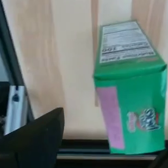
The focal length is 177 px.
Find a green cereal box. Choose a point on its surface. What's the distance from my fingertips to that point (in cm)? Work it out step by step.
Where the fingertips would meet: pixel (119, 116), depth ≈ 10.9 cm
Green cereal box: pixel (132, 90), depth ≈ 9.6 cm
Forward = object depth − fingertip depth = 9.6 − 10.9 = -1.3 cm
Right of the fingertips ≈ 0.6 cm
Down from the fingertips ≈ -1.6 cm
Total distance = √(forward² + right² + down²) = √((-1.3)² + 0.6² + (-1.6)²) = 2.1 cm
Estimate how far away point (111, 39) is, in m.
0.146
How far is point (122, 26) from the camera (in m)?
0.182
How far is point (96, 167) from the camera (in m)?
0.305
